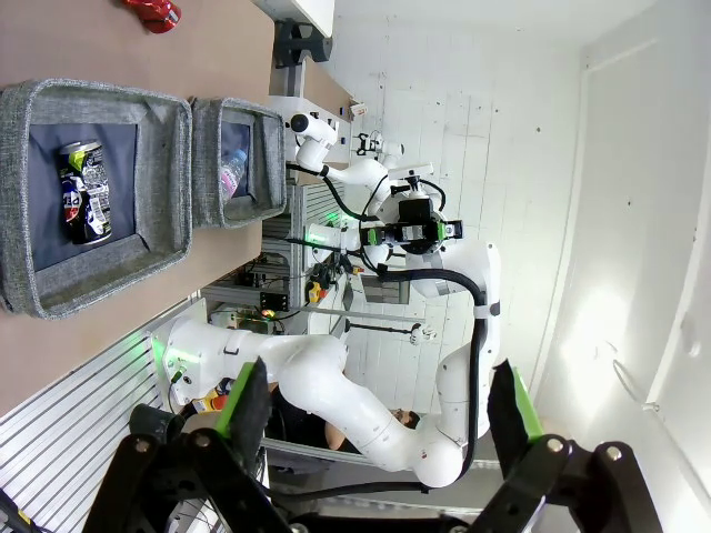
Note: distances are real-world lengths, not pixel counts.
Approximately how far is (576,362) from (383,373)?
5.587 ft

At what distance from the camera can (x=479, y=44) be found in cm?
290.4

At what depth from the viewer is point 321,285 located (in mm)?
2144

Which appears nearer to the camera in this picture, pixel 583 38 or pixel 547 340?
pixel 583 38

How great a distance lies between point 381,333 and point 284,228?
6.129ft

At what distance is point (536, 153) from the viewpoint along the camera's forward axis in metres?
3.04

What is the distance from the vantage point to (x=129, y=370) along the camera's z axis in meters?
0.71

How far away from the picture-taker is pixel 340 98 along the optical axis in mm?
2446

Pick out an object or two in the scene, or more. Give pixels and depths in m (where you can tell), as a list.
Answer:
- red can [157,12]
- dark can [83,194]: 0.361 m
- bottle [231,169]: 0.689 m

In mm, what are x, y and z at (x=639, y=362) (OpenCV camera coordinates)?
(1629, 530, 1935)

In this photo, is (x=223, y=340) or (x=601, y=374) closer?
(x=223, y=340)

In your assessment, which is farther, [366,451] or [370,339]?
[370,339]

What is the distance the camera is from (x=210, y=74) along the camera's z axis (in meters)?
0.64

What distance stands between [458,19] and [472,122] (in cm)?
92.4

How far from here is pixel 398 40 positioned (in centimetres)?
301.8

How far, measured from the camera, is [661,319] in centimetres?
178.7

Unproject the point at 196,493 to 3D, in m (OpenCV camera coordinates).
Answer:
(-0.044, 0.059, 0.090)

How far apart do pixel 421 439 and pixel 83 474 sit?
679 millimetres
